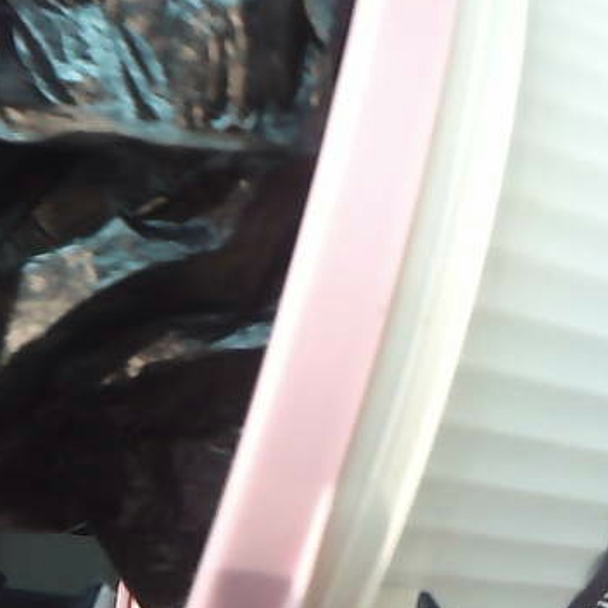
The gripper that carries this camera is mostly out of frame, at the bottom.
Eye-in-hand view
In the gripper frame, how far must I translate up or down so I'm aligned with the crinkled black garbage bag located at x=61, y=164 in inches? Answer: 1.2 inches up.
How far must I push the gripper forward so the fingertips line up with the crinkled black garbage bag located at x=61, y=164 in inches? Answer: 2.4 inches.
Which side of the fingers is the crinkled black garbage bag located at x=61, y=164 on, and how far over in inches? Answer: 1.5 inches to the left.
